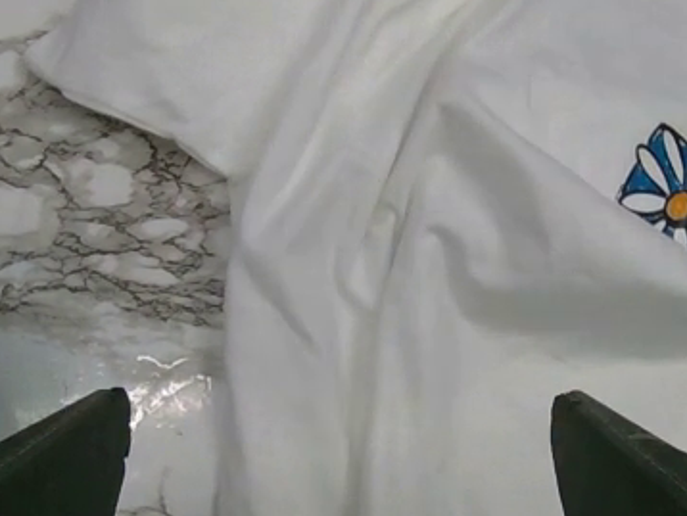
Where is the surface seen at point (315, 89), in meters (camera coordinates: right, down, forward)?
(-0.013, -0.079, 0.362)

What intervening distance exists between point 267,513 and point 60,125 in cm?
20.0

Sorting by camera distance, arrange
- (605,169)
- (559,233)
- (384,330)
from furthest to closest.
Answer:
(605,169) → (384,330) → (559,233)

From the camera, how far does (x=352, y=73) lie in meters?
0.365

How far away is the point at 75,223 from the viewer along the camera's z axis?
344 mm

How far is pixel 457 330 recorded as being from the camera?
36.0 centimetres

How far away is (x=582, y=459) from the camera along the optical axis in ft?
0.412

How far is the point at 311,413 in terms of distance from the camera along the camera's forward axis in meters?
0.341

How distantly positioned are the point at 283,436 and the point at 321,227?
0.098m

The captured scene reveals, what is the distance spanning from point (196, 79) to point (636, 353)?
25.2 centimetres

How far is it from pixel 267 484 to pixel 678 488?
26.1 centimetres

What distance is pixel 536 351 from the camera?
363mm

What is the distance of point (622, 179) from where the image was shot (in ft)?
1.299

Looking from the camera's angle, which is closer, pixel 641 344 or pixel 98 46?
pixel 98 46

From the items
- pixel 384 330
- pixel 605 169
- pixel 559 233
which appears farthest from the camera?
pixel 605 169

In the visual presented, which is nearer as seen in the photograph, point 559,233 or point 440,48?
point 559,233

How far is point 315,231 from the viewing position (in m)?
0.352

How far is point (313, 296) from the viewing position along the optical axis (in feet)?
1.147

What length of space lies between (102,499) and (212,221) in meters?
0.231

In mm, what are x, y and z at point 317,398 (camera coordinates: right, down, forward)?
(-12, 65, 343)

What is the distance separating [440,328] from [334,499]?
0.094 metres

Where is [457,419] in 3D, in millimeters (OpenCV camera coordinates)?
(54, 77, 352)

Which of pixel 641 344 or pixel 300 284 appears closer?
pixel 300 284
